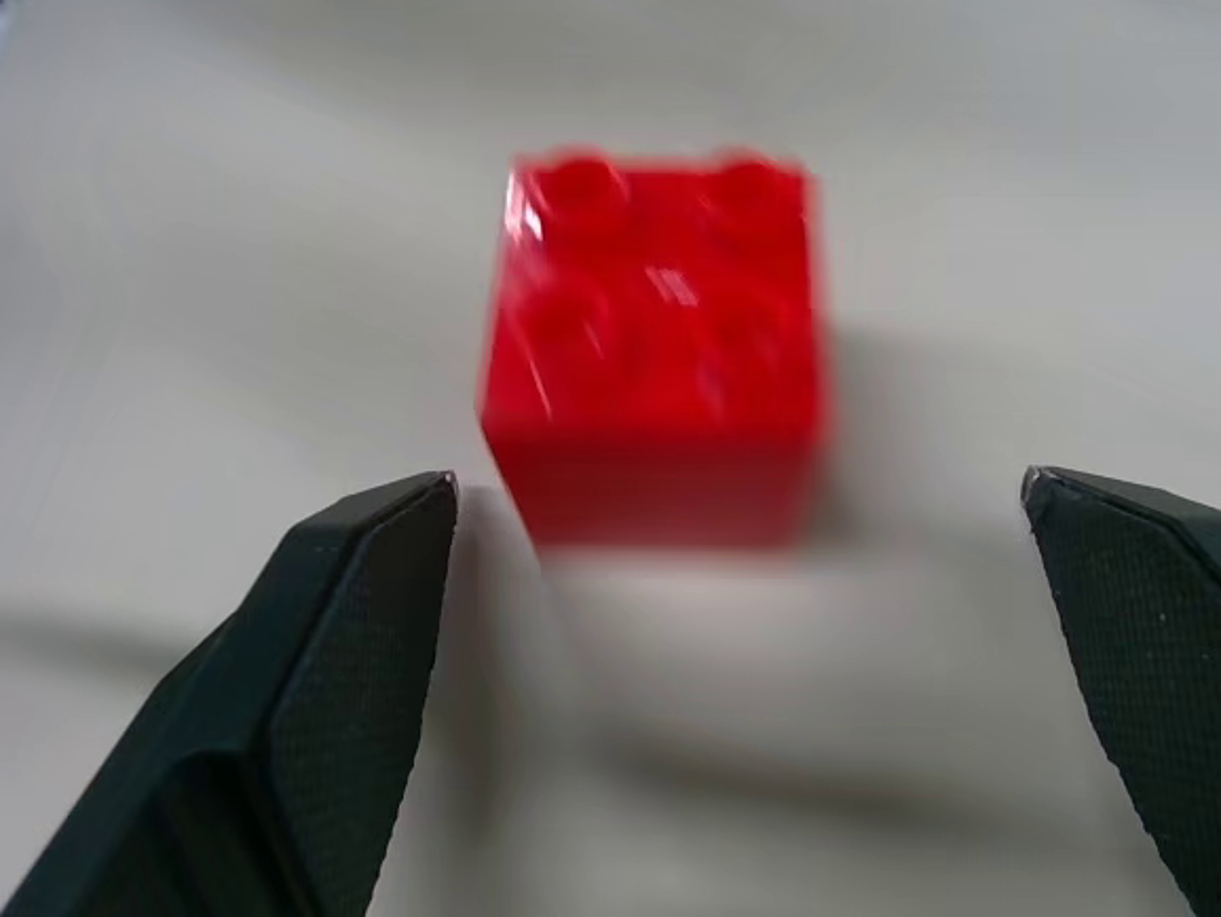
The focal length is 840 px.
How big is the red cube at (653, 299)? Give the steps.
True span ≈ 4.2 cm
Edge pixels: (651, 545), (655, 162)
Apparent span = sqrt((655 - 651)^2 + (545 - 162)^2) = 383 px
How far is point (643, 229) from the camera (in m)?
0.087
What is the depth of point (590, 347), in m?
0.080
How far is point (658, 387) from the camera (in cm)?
7.8
